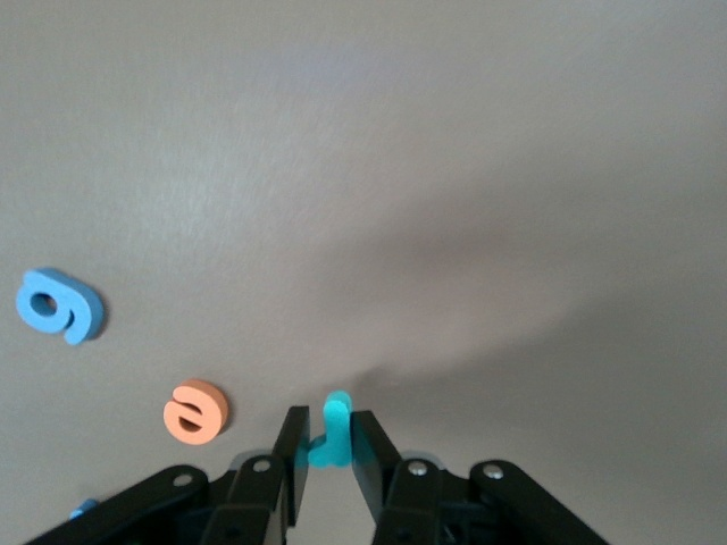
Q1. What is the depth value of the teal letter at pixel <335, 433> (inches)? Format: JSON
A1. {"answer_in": 6.0}

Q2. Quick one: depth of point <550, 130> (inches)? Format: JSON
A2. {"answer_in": 6.5}

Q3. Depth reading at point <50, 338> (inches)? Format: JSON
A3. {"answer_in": 7.5}

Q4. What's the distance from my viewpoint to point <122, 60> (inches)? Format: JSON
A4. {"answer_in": 6.7}

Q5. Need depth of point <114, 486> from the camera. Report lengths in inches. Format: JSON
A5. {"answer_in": 7.9}

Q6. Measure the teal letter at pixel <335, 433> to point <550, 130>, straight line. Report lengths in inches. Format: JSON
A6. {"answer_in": 5.4}

